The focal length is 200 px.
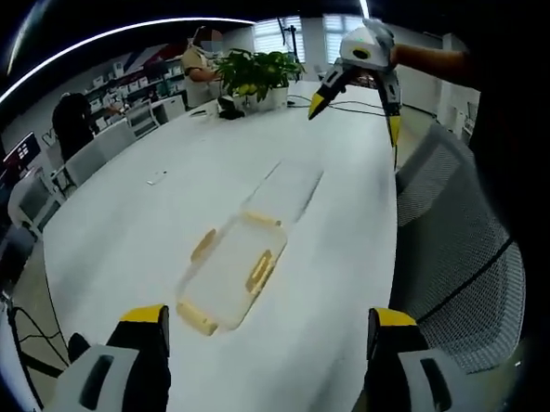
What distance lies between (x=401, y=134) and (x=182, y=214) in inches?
130.93

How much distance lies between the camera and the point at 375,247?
273 mm

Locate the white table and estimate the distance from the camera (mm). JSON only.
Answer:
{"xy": [135, 221], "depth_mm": 364}

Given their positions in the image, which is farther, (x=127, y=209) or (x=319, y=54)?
(x=319, y=54)

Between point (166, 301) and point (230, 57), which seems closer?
point (166, 301)

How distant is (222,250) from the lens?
0.29 m

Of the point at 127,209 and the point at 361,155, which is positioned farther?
the point at 361,155

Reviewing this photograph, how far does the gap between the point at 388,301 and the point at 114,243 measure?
0.52m

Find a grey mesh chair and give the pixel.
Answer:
(459, 257)

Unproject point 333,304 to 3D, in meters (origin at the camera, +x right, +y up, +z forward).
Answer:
(0.074, -0.123, 0.217)

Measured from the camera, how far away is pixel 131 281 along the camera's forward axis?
0.25 metres

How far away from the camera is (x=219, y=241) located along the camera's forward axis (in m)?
0.31

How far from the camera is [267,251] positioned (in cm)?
24.9

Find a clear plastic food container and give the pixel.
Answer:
(229, 275)

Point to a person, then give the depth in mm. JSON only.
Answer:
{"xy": [199, 58], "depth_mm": 1228}

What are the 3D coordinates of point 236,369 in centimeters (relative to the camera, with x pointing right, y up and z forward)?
(-4.3, -18.5, 16.3)

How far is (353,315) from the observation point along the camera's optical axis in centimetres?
20.2

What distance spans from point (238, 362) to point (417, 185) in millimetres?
462

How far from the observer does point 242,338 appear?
0.19 metres

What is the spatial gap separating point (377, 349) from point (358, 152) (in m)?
0.51

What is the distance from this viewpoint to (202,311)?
0.22m
